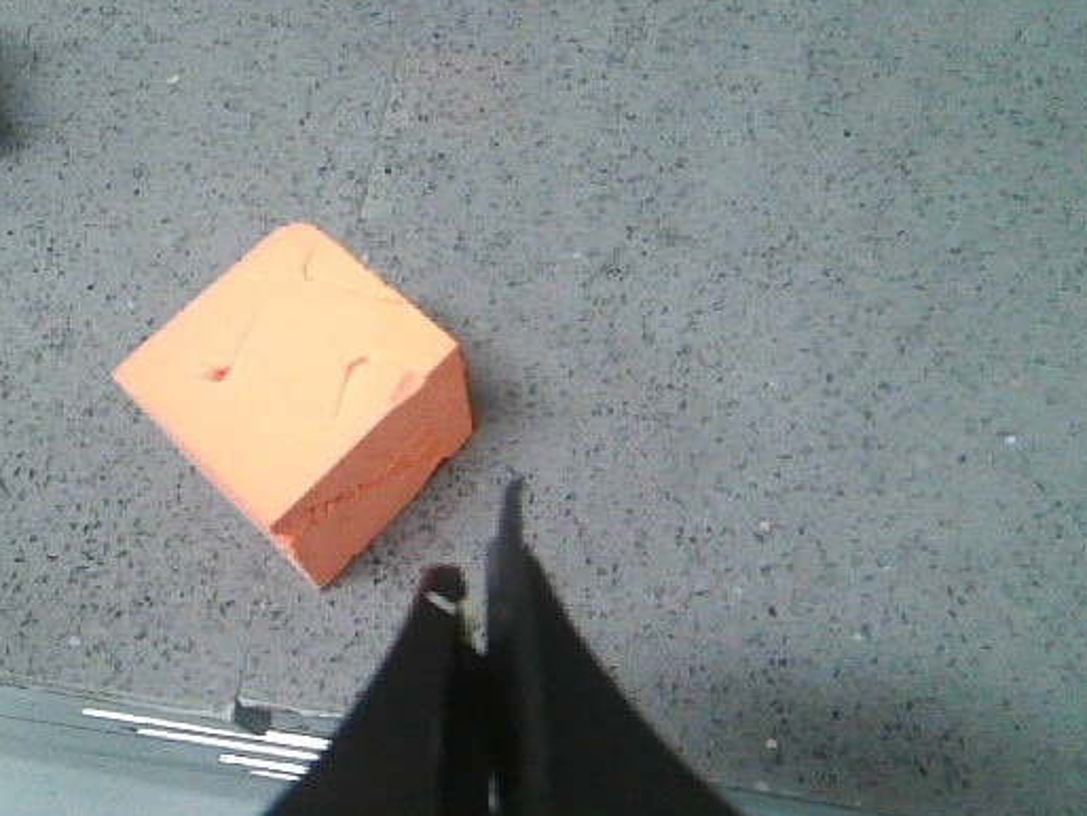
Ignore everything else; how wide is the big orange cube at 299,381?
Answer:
8 cm
